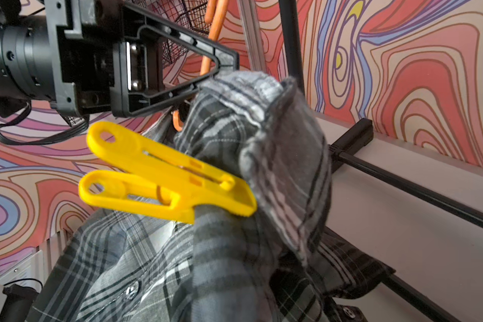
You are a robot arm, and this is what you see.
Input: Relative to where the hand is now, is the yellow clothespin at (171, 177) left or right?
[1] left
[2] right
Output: 1
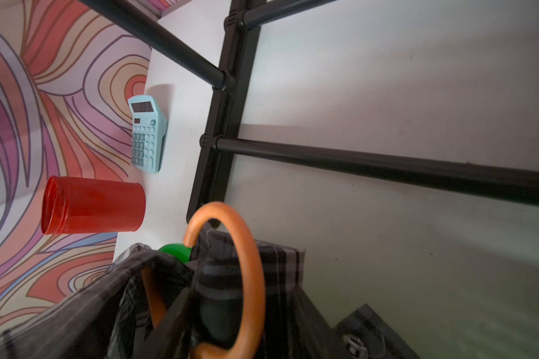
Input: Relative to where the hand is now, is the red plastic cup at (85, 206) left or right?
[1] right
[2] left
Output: 2
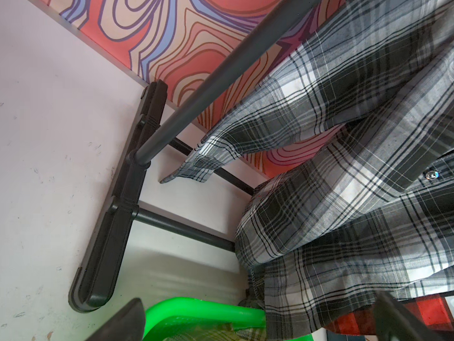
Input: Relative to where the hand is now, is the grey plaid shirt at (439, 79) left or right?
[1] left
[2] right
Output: 2
